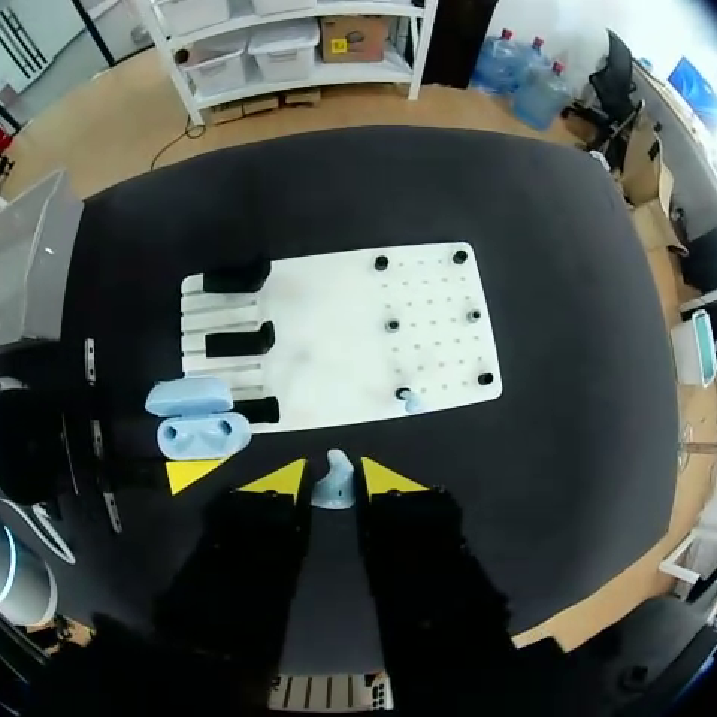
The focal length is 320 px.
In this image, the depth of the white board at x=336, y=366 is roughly 275 mm.
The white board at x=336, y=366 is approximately 156 mm in width.
